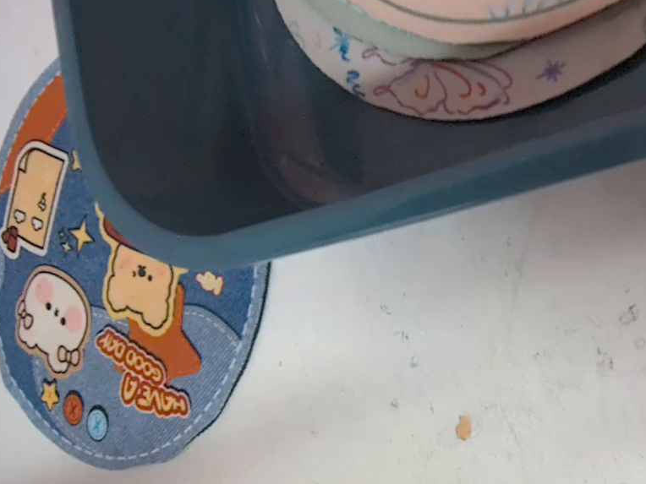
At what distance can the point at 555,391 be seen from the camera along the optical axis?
0.523ft

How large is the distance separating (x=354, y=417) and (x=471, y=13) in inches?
5.16

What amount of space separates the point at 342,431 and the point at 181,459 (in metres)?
0.08

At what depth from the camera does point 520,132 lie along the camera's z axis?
0.563 feet

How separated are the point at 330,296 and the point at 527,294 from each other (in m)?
0.07

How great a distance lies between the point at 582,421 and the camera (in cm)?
15.3

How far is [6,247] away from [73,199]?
0.05m

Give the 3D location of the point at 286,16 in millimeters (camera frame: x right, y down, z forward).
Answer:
(-10, -76, 223)

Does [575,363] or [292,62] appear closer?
[575,363]

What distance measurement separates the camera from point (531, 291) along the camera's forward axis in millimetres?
166

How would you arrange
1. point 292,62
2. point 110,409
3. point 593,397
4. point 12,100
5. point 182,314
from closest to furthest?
1. point 593,397
2. point 292,62
3. point 182,314
4. point 110,409
5. point 12,100

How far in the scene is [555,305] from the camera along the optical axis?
162 mm

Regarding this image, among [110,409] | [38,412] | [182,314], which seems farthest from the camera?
[38,412]

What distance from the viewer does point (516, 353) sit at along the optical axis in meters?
0.17

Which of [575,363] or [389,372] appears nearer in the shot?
[575,363]

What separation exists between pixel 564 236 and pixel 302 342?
0.343 feet

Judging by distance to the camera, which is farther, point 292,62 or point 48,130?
point 48,130

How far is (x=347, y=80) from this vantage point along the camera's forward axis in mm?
208

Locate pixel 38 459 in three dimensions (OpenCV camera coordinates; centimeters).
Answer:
(-12.9, 9.8, 31.1)

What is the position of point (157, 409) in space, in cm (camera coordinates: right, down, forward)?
(-6.4, 6.6, 26.0)

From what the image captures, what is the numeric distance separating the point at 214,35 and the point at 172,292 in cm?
10.0

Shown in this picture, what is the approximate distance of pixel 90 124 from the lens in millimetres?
173

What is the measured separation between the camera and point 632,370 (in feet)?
0.48
